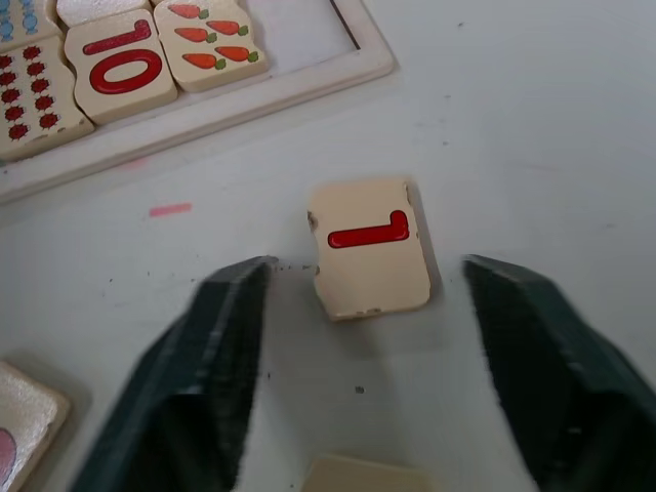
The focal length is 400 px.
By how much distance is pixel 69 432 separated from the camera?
3.56 inches

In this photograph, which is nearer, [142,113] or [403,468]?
[403,468]

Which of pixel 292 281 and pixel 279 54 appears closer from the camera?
pixel 292 281

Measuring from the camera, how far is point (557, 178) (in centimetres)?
11.2

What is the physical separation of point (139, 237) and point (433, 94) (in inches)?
3.75

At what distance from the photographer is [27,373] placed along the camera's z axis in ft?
0.31

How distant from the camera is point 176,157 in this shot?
11.6 cm

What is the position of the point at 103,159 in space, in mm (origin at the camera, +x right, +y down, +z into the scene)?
(-64, -24, 113)

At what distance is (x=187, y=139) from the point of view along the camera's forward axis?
0.12 m

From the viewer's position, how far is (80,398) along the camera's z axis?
0.09 meters

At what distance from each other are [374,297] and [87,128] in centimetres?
9.5

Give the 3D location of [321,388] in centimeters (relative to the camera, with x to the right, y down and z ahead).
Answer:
(-0.2, 3.4, 9.4)

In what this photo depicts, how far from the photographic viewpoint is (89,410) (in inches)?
3.62

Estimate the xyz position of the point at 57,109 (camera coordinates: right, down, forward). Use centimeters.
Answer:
(-7.9, -3.9, 11.5)

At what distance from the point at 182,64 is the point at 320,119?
0.04 meters

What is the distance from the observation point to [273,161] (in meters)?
0.12

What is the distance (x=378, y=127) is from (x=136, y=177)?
7.2 cm

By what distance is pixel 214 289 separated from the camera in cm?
8.6

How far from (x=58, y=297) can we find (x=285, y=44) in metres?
0.10

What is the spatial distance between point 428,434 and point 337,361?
0.03 meters
